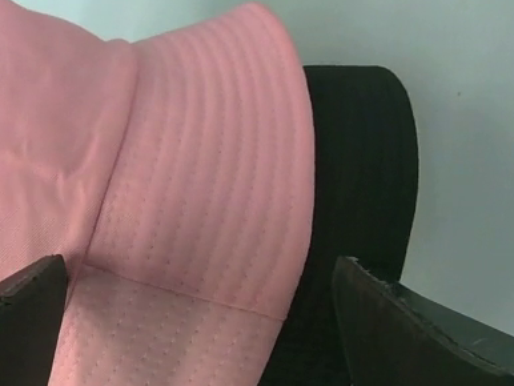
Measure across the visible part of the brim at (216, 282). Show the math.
True size ≈ 6.3 cm
Edge pixels: (88, 249), (291, 302)
Size in the image = √((291 − 88)² + (302 − 249)²) = 210 px
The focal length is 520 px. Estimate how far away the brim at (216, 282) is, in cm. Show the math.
Depth = focal length × true size ÷ size in the image = 520 × 6.3 ÷ 210 = 15.6 cm
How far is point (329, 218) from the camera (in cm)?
15.9
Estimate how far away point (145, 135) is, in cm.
16.4
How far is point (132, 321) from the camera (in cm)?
16.0
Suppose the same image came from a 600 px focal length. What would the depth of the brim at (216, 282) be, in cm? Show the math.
Depth = focal length × true size ÷ size in the image = 600 × 6.3 ÷ 210 = 18.0 cm
